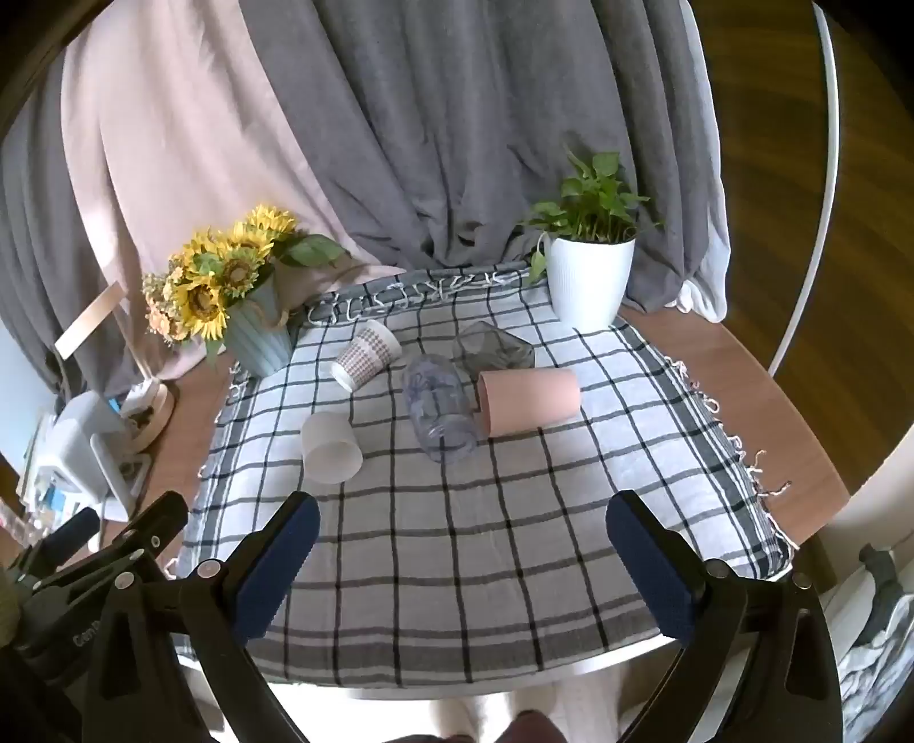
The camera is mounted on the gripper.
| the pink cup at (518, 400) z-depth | 36.5 centimetres |
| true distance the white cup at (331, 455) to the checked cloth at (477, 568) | 19.5 centimetres |
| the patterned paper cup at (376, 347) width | 5.8 centimetres |
